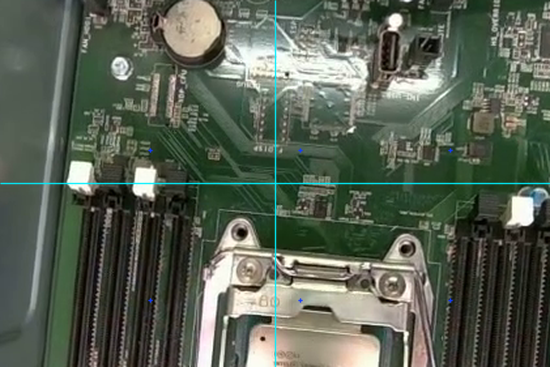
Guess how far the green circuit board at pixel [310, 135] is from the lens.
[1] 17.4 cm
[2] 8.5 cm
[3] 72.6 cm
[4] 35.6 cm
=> [1]
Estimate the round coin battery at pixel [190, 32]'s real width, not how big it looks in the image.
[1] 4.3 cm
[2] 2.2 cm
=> [2]
